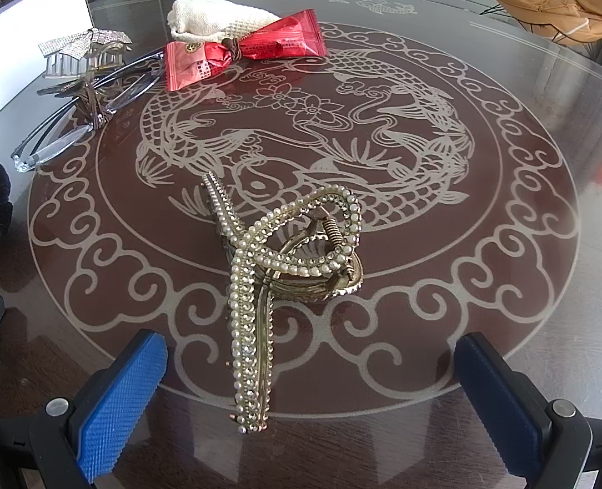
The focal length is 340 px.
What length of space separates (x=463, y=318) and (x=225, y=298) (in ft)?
0.304

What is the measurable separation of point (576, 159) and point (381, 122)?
5.83 inches

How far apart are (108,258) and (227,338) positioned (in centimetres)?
7.0

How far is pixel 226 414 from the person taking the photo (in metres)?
0.103

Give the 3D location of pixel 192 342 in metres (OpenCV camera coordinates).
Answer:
(-0.040, 0.036, 0.118)

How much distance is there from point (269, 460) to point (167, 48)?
0.265 meters

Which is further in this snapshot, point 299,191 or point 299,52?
point 299,52

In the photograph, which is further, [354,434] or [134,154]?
[134,154]

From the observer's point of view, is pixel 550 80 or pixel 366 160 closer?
pixel 366 160

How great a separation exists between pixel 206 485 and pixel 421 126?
0.207m

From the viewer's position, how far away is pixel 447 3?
1922 millimetres

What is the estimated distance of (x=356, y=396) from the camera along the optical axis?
10.6 centimetres

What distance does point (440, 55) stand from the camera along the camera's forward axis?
256 millimetres

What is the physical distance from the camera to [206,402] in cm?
10.5

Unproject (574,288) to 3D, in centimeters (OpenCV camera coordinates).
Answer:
(13.0, 2.2, 12.5)

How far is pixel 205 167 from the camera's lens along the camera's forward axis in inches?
6.68

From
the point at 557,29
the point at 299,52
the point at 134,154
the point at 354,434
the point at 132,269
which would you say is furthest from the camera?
the point at 557,29

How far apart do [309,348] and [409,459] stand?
0.053 metres

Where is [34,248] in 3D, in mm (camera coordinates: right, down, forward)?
(-142, 3, 143)

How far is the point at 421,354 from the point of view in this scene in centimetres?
11.4

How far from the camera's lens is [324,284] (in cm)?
12.1

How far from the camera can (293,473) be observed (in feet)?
0.302

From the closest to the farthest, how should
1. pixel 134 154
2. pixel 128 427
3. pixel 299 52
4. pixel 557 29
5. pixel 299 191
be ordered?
pixel 128 427
pixel 299 191
pixel 134 154
pixel 299 52
pixel 557 29
